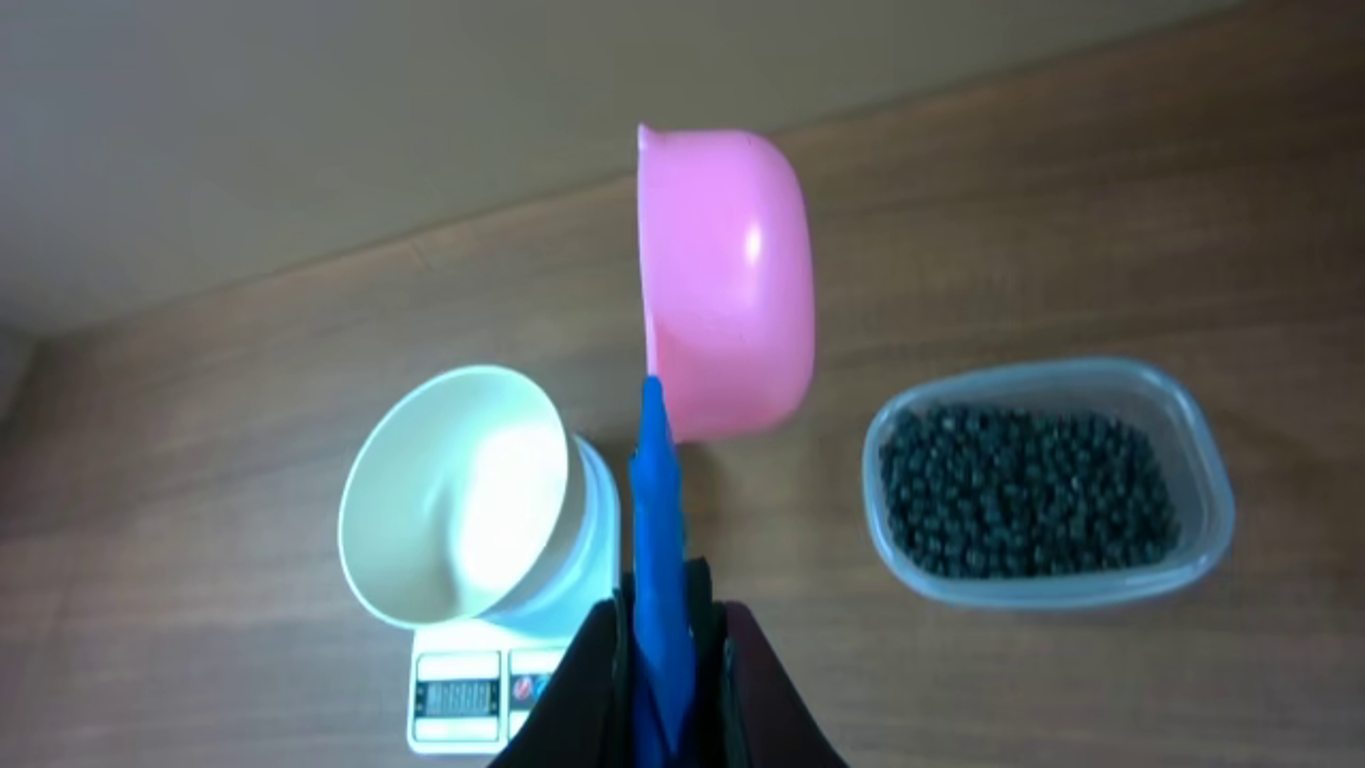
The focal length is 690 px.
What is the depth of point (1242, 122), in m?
0.46
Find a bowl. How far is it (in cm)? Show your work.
Pixel: (1116, 387)
Endpoints: (1033, 363), (1061, 609)
Size in pixels = √((1061 - 1033)² + (609 - 363)²) = 248 px
Actual size ≈ 12.4 cm
Depth = focal length × actual size / size in pixels = 690 × 12.4 / 248 = 34.5 cm
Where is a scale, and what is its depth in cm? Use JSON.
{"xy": [485, 660], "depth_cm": 45.8}
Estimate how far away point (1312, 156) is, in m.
0.43
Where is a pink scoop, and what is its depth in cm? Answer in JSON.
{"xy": [721, 210], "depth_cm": 12.2}
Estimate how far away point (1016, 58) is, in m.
0.53
